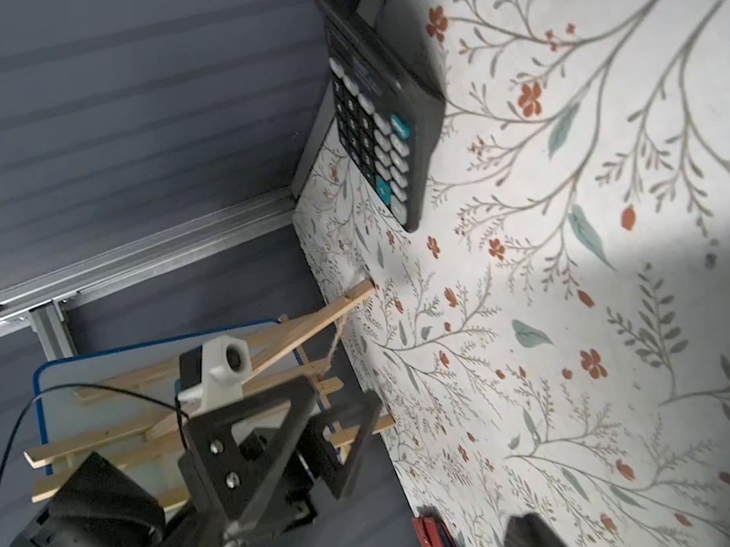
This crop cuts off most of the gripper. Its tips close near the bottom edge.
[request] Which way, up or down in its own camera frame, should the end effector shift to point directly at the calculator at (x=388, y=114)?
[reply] Up
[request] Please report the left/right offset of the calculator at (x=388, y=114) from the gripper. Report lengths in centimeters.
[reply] Right 1.1 centimetres
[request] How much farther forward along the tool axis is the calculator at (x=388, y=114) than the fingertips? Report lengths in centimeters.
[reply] 23.0 centimetres
